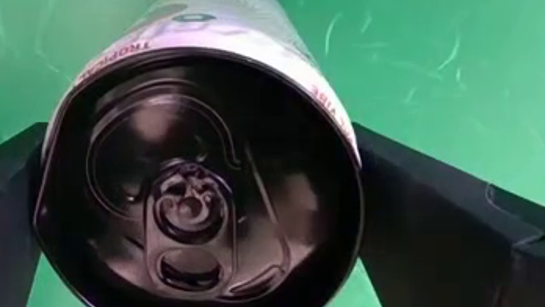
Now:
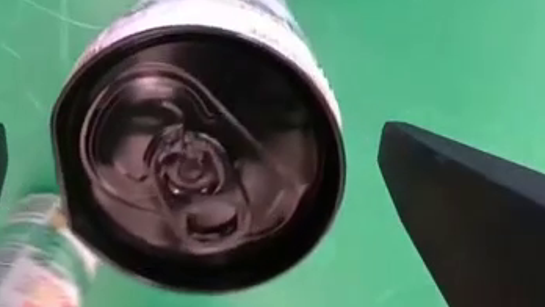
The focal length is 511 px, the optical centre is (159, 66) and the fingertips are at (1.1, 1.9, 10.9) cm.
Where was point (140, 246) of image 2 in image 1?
[96, 265]
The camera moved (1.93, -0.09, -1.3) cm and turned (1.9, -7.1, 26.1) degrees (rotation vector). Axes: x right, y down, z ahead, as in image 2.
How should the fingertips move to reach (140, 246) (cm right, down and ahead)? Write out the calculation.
Same point in image 1: (96, 265)
Lens distortion: small
Corrected for the turn = (96, 265) rotated by (-1.9, 7.1, -26.1) degrees = (256, 278)
Shift in x = 256 - 140 = 116 px
Pixels from centre = 256 - 159 = 97 px
Depth = (focal length * move right - pixels from centre * move ahead) / shift = (511 * 1.93 - 97 * (-1.3)) / 116 = (986.23 - (-126.1)) / 116 = 1112.33 / 116 = 9.6 cm
Right of the camera = (x - centre x) * depth / focal length = (140 - 159) * 9.6 / 511 = -0.4 cm
Down from the camera = (y - centre y) * depth / focal length = (246 - 66) * 9.6 / 511 = 3.4 cm
Offset = (right, down, depth) - fingertips = (-0.4, 3.4, 9.6) - (1.1, 1.9, 10.9) = (-1.5, 1.5, -1.3) cm
Between the fingers? yes
